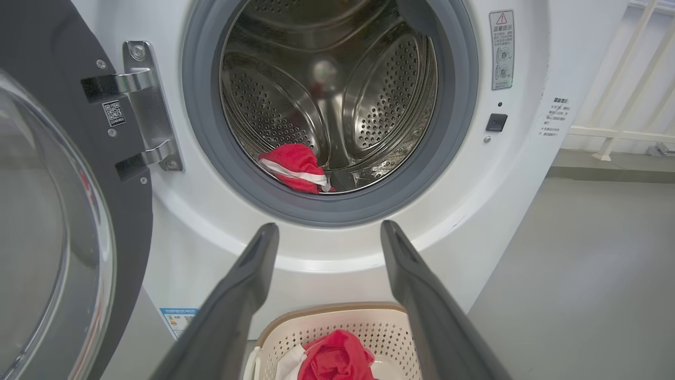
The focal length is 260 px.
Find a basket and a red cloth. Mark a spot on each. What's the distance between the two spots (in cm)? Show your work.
Basket: pixel (376, 321), depth ~ 49.1 cm
Red cloth: pixel (338, 360), depth ~ 37.9 cm
Gap in the image plane ~ 7.3 cm
Depth gap = 49.1 - 37.9 = 11.2 cm
Total distance = sqrt(gap in the image plane**2 + depth gap**2) = sqrt(7.3**2 + 11.2**2) = 13.4 cm
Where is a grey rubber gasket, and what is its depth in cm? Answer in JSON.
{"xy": [338, 210], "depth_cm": 39.6}
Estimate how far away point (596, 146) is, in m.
1.391
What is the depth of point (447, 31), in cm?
26.5
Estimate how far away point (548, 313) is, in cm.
65.0
